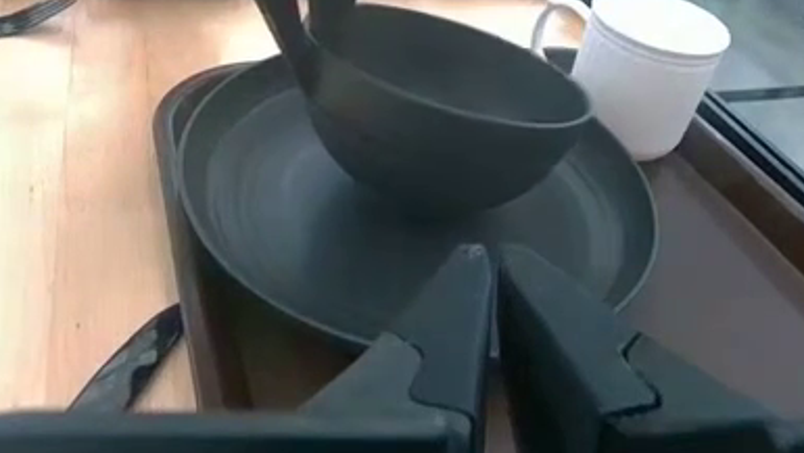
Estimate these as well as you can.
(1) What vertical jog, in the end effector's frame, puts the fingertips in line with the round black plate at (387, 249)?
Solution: down by 10.5 cm
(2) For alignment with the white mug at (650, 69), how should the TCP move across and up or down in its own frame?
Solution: right by 12.2 cm and down by 3.0 cm
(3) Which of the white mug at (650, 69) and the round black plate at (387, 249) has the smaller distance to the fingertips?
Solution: round black plate
